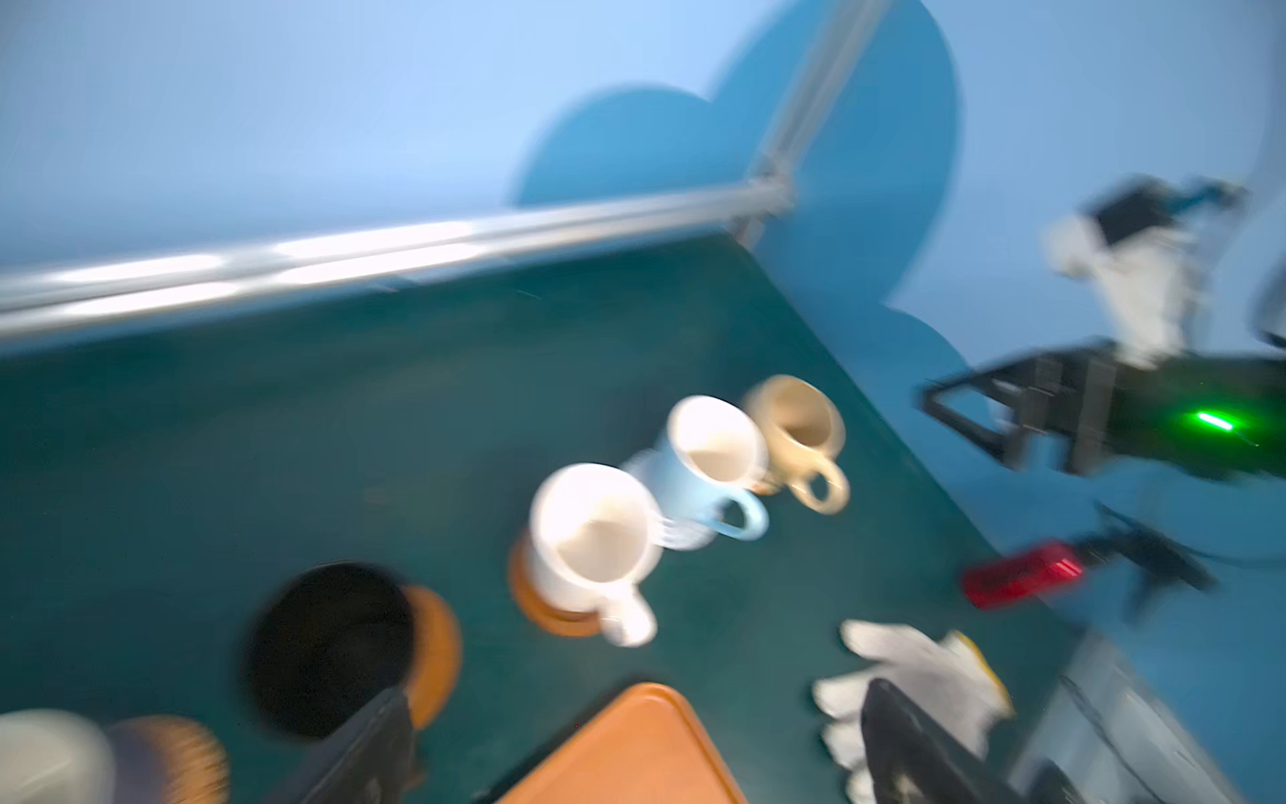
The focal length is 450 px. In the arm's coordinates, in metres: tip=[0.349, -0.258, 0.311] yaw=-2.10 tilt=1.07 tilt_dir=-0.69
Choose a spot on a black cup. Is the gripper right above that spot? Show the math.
Black cup: pixel (327, 647)
Going straight down, the gripper lands at: (517, 743)
Error right in the image ≈ -0.137 m
Error up in the image ≈ 0.052 m
Image right, in the arm's axes = (cos(yaw), sin(yaw)) = (cos(-2.10), sin(-2.10)) = (-0.505, -0.863)
Image up, in the arm's axes = (-sin(yaw), cos(yaw)) = (0.863, -0.505)
Move = error right × image right + error up × image up = -0.137 × (-0.505, -0.863) + 0.052 × (0.863, -0.505) = (0.114, 0.092) m
Goal = tip + move = (0.349, -0.258) + (0.114, 0.092) = (0.463, -0.166) m
Length of the move = √(0.114² + 0.092²) = 0.146 m
Lined up (within 0.02 m)? 0.146 ≥ 0.02, so no
